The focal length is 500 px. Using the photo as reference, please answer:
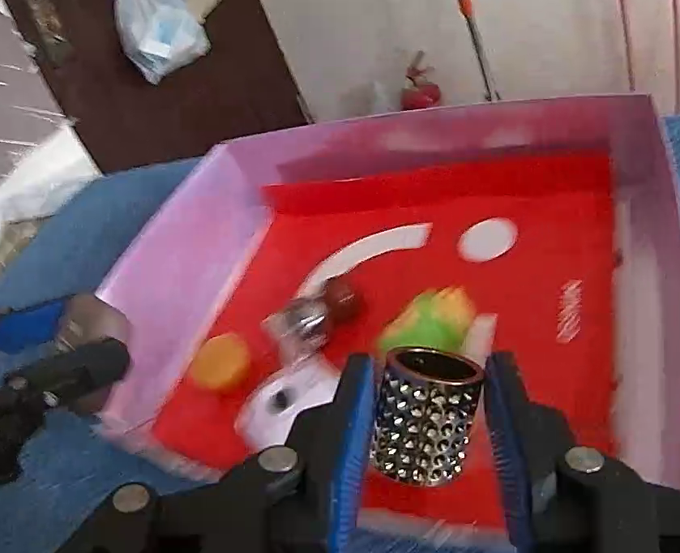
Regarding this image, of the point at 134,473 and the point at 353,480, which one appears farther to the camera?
the point at 134,473

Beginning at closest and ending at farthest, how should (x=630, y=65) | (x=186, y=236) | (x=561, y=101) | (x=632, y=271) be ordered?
(x=632, y=271) → (x=561, y=101) → (x=186, y=236) → (x=630, y=65)

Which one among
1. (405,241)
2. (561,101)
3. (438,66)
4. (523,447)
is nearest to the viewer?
(523,447)

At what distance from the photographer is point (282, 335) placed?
0.277m

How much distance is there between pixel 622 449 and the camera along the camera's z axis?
0.574 feet

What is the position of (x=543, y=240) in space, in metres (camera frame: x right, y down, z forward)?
(0.116, -0.020, 0.268)

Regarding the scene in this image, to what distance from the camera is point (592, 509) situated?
0.205 ft

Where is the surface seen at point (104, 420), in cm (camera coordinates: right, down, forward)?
(-15.1, 9.1, 28.1)

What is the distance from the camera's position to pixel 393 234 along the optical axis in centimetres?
32.8

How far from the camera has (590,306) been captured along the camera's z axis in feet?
0.745

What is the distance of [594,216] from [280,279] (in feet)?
0.687

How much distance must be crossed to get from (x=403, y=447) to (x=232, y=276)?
0.277 metres

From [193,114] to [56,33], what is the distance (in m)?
0.455

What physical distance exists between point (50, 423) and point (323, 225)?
10.89 inches

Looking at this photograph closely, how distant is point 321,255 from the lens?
344mm

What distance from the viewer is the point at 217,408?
28.5cm

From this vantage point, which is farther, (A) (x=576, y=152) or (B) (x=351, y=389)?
(A) (x=576, y=152)

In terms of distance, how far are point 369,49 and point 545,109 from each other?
1.311m

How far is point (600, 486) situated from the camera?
0.210 ft

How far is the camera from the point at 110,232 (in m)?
0.527

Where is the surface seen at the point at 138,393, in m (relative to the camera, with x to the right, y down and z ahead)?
(-0.139, 0.080, 0.313)

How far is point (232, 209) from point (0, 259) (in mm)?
624
